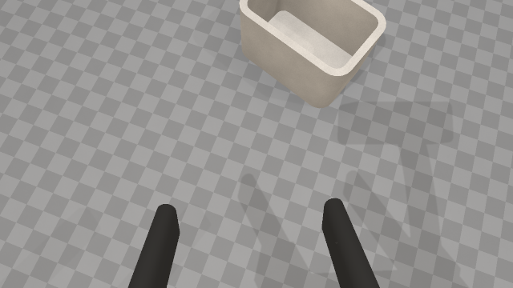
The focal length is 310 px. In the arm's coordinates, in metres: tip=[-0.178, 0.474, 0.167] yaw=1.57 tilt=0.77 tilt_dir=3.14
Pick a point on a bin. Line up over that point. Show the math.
Bin: pixel (317, 34)
Spot straight below the gripper: (251, 223)
Gap right in the picture ≈ 0.062 m
Gap up in the picture ≈ 0.155 m
Picture right, in the arm's axes = (cos(yaw), sin(yaw)) = (cos(1.57), sin(1.57)) = (0.001, 1.000)
Picture up, in the arm's axes = (-sin(yaw), cos(yaw)) = (-1.000, 0.001)
Move = gap right · picture right + gap up · picture up = 0.062 · (0.001, 1.000) + 0.155 · (-1.000, 0.001) = (-0.155, 0.062) m
New position = tip + move = (-0.178, 0.474) + (-0.155, 0.062) = (-0.333, 0.536) m
Distance to move = √((-0.155)² + 0.062²) = 0.167 m
Lined up to begin with (within 0.02 m)? 0.167 ≥ 0.02, so no
